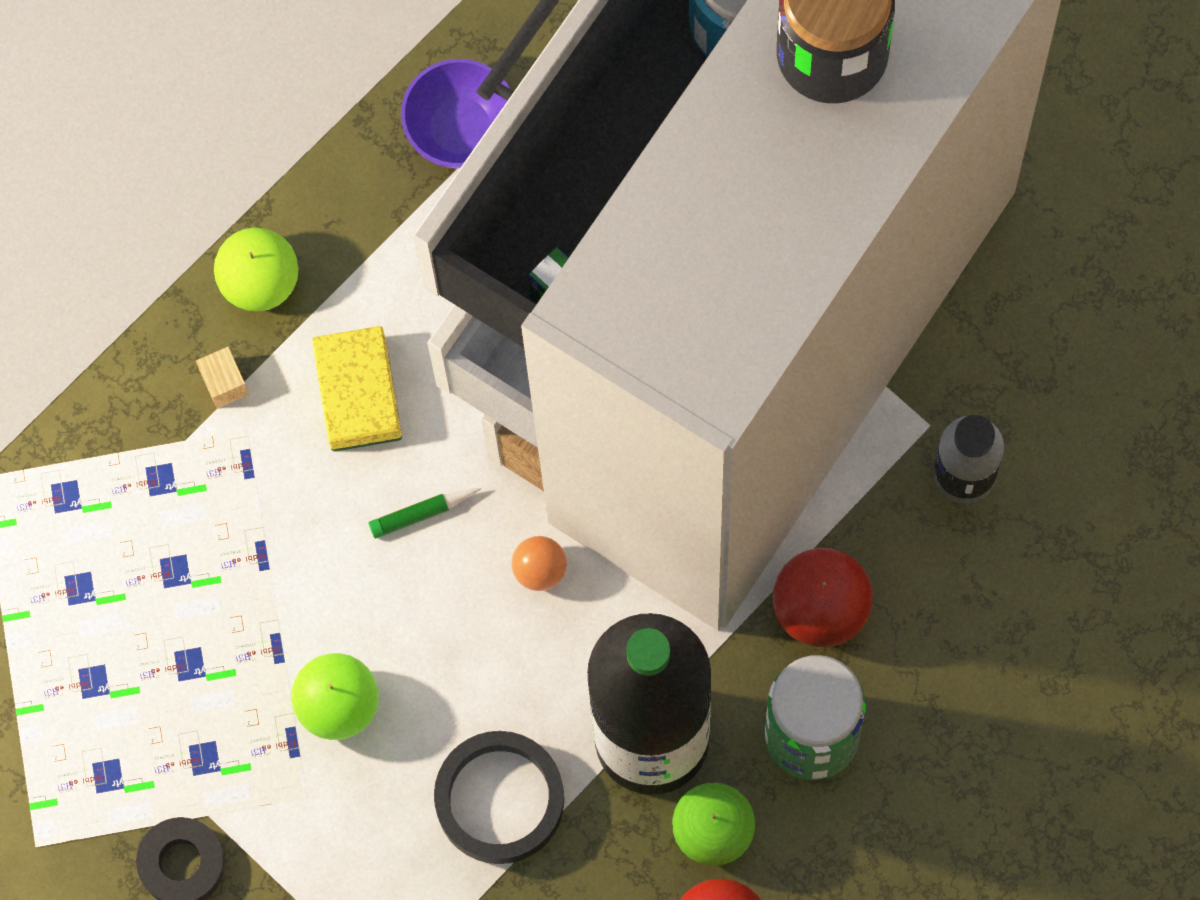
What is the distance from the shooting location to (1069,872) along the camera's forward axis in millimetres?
3010

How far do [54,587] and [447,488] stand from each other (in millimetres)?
314

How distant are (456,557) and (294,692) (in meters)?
0.172

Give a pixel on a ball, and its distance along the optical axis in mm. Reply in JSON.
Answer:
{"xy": [539, 563], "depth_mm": 3038}

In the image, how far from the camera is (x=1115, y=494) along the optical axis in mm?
3088

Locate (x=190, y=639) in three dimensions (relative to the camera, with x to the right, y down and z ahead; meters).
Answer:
(-0.316, 0.146, 3.072)

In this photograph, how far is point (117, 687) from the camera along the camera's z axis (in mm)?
3063

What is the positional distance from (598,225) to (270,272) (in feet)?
1.793

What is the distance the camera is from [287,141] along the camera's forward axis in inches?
161.89

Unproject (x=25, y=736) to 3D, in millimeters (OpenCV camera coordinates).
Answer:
(-441, 220, 3054)

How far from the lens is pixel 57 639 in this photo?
3.074 metres

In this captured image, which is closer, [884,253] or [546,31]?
[884,253]

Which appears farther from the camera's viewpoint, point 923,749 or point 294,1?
point 294,1

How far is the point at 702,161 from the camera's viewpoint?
261.9 cm

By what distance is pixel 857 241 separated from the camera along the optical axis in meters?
2.602

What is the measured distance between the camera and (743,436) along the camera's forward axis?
257.9 cm

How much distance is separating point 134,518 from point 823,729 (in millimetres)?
580

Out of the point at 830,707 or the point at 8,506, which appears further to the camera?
the point at 8,506
